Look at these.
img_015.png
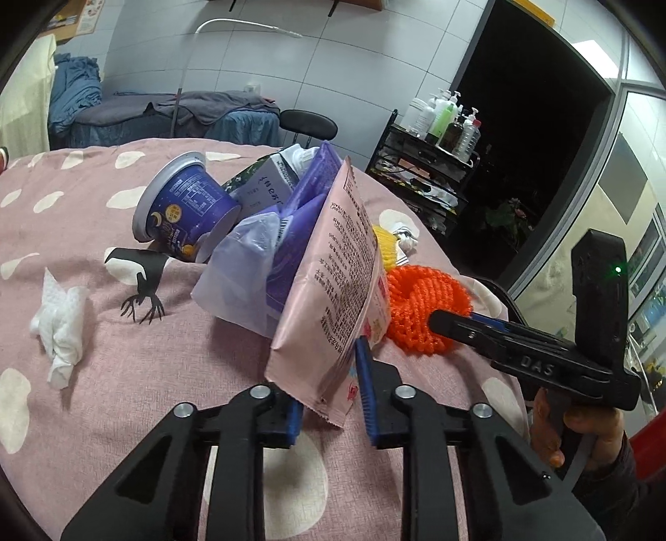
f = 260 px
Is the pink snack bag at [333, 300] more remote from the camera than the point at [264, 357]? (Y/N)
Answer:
N.
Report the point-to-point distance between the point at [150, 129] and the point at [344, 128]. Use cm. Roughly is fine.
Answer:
98 centimeters.
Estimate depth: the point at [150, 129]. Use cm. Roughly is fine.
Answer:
67 centimeters.
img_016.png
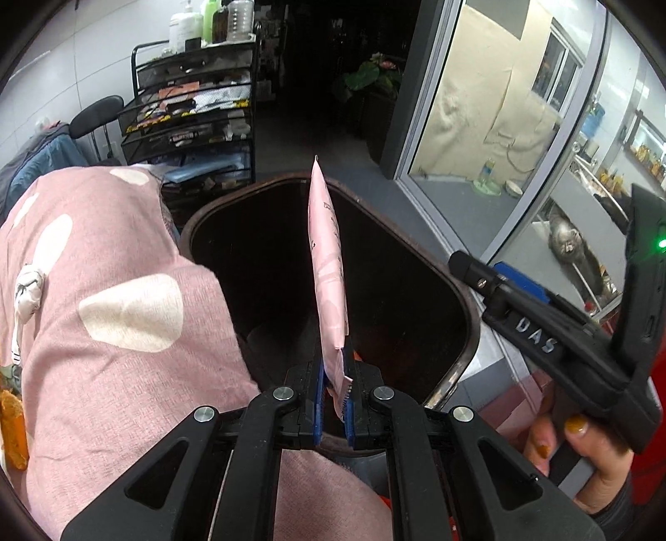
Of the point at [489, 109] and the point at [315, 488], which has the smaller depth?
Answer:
The point at [315, 488].
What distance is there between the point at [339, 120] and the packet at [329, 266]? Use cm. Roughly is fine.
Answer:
271 centimeters.
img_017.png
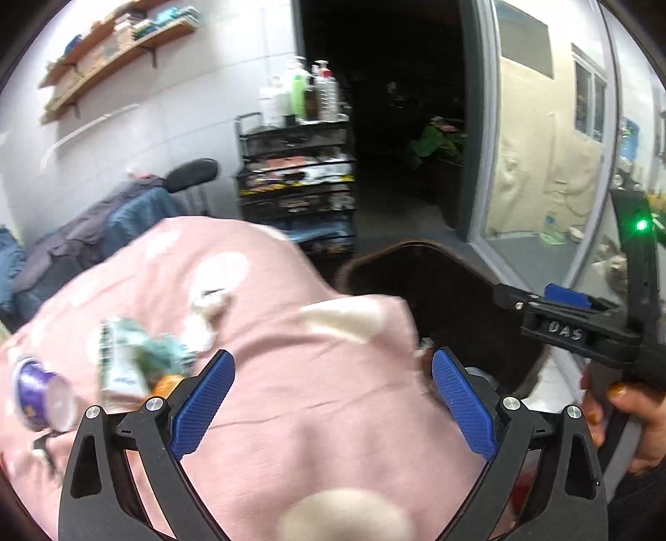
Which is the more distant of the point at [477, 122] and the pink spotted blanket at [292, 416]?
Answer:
The point at [477, 122].
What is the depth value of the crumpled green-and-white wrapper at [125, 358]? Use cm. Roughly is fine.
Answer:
18 centimeters.
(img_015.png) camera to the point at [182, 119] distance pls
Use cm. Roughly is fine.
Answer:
66 centimeters.
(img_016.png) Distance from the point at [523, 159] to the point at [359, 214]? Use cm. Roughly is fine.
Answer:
230 centimeters.
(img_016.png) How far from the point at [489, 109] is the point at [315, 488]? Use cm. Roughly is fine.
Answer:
194 centimeters.
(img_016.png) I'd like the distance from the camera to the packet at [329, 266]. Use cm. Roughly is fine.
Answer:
11 centimeters.
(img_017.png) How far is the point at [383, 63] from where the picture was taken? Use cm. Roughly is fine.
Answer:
198 centimeters.
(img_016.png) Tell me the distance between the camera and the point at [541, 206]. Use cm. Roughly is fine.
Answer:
70 centimeters.
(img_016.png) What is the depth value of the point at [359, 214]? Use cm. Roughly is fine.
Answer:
30 centimeters.
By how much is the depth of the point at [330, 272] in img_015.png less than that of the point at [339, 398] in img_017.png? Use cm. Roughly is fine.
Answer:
7 centimeters.
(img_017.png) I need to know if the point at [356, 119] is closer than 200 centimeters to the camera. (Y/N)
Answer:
N.
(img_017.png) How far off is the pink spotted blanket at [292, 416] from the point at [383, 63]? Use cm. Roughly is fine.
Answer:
307 centimeters.
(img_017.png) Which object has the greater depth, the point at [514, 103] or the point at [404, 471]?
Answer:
The point at [514, 103].
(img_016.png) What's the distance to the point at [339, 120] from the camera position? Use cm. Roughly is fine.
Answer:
227 centimeters.
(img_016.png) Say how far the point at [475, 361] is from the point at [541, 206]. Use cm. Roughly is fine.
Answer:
67 centimeters.
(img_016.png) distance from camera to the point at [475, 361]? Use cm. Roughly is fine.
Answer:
89 centimeters.
